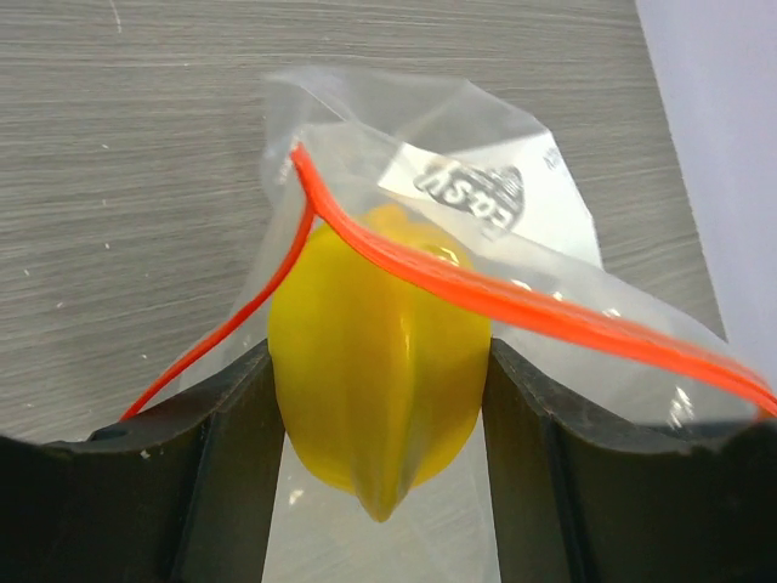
Q1. How wide does the yellow ridged plastic fruit at pixel column 381, row 363 measure? Give it in meters.
A1. 0.062 m

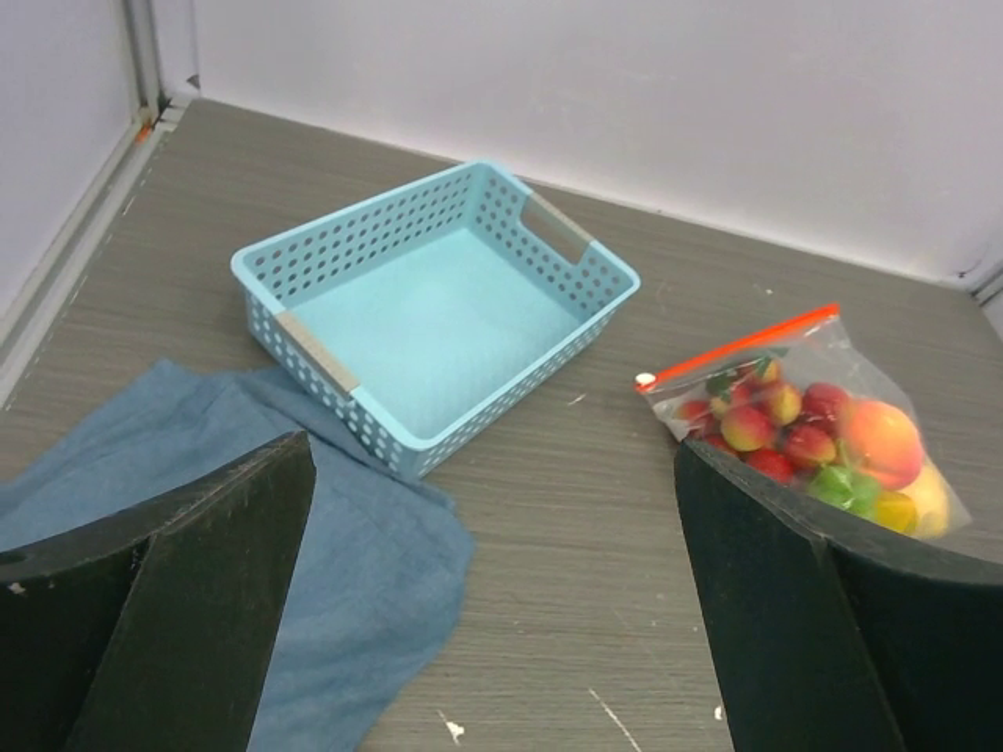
Q2. How wide does the peach at pixel column 883, row 442 measure? Give it in meters.
A2. 0.080 m

